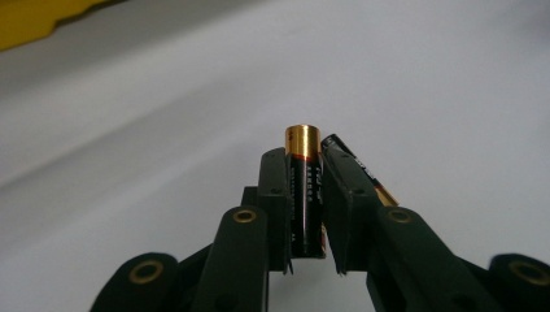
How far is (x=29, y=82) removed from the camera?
16.4 cm

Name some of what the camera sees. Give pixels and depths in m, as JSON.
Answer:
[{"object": "battery", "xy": [302, 189], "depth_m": 0.090}]

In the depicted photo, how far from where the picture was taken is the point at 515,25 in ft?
0.746

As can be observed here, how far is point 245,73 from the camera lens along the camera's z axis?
7.11 inches

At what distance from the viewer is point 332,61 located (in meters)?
0.192

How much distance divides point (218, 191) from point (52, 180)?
0.082 metres

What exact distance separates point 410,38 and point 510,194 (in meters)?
0.126

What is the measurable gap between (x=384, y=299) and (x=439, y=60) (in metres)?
0.196

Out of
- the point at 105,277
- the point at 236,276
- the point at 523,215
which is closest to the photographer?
the point at 236,276

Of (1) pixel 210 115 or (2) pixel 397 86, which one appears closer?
(1) pixel 210 115

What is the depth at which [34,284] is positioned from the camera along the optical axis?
0.118 meters

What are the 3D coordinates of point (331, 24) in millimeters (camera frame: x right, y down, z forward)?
(42, -99, 210)

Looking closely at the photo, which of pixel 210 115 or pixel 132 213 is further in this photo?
pixel 210 115

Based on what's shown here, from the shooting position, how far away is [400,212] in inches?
2.80

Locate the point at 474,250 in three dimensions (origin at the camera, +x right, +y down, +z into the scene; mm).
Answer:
(101, 48, 142)

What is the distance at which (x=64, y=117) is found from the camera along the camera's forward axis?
0.509 feet

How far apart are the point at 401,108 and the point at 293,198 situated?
12.4 cm

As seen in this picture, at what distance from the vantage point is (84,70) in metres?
0.171
